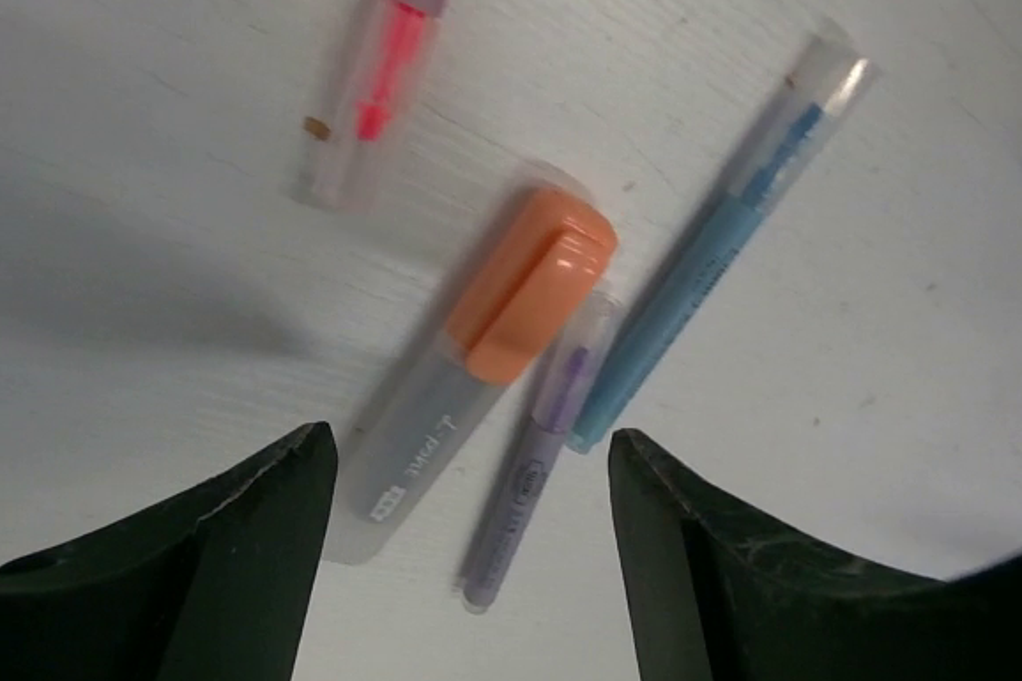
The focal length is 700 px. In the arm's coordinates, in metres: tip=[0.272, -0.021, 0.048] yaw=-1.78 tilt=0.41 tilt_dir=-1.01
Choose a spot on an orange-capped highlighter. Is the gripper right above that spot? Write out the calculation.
Orange-capped highlighter: at (472, 367)
Spot straight below the gripper: (444, 382)
Gap right in the picture ≈ 0.006 m
Gap up in the picture ≈ 0.005 m
Picture right, in the arm's axes = (cos(yaw), sin(yaw)) = (cos(-1.78), sin(-1.78)) = (-0.208, -0.978)
Picture up, in the arm's axes = (-sin(yaw), cos(yaw)) = (0.978, -0.208)
Move = gap right · picture right + gap up · picture up = 0.006 · (-0.208, -0.978) + 0.005 · (0.978, -0.208) = (0.004, -0.007) m
New position = tip + move = (0.272, -0.021) + (0.004, -0.007) = (0.276, -0.028) m
Length of the move = √(0.004² + (-0.007)²) = 0.008 m
Lined up (within 0.02 m)? 0.008 < 0.02, so yes
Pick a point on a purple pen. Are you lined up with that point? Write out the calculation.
Purple pen: at (534, 464)
Spot straight below the gripper: (444, 382)
Gap right in the picture ≈ 0.025 m
Gap up in the picture ≈ -0.038 m
Picture right, in the arm's axes = (cos(yaw), sin(yaw)) = (cos(-1.78), sin(-1.78)) = (-0.208, -0.978)
Picture up, in the arm's axes = (-sin(yaw), cos(yaw)) = (0.978, -0.208)
Move = gap right · picture right + gap up · picture up = 0.025 · (-0.208, -0.978) + (-0.038) · (0.978, -0.208) = (-0.042, -0.017) m
New position = tip + move = (0.272, -0.021) + (-0.042, -0.017) = (0.230, -0.038) m
Length of the move = √((-0.042)² + (-0.017)²) = 0.045 m
Lined up (within 0.02 m)? 0.045 ≥ 0.02, so no
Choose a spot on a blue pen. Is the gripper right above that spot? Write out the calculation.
Blue pen: at (720, 243)
Spot straight below the gripper: (444, 382)
Gap right in the picture ≈ 0.070 m
Gap up in the picture ≈ 0.027 m
Picture right, in the arm's axes = (cos(yaw), sin(yaw)) = (cos(-1.78), sin(-1.78)) = (-0.208, -0.978)
Picture up, in the arm's axes = (-sin(yaw), cos(yaw)) = (0.978, -0.208)
Move = gap right · picture right + gap up · picture up = 0.070 · (-0.208, -0.978) + 0.027 · (0.978, -0.208) = (0.012, -0.074) m
New position = tip + move = (0.272, -0.021) + (0.012, -0.074) = (0.284, -0.095) m
Length of the move = √(0.012² + (-0.074)²) = 0.075 m
Lined up (within 0.02 m)? 0.075 ≥ 0.02, so no
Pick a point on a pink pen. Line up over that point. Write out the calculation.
Pink pen: at (384, 75)
Spot straight below the gripper: (444, 382)
Gap right in the picture ≈ -0.008 m
Gap up in the picture ≈ 0.070 m
Picture right, in the arm's axes = (cos(yaw), sin(yaw)) = (cos(-1.78), sin(-1.78)) = (-0.208, -0.978)
Picture up, in the arm's axes = (-sin(yaw), cos(yaw)) = (0.978, -0.208)
Move = gap right · picture right + gap up · picture up = -0.008 · (-0.208, -0.978) + 0.070 · (0.978, -0.208) = (0.070, -0.007) m
New position = tip + move = (0.272, -0.021) + (0.070, -0.007) = (0.342, -0.028) m
Length of the move = √(0.070² + (-0.007)²) = 0.070 m
Lined up before moving (within 0.02 m)? 0.070 ≥ 0.02, so no
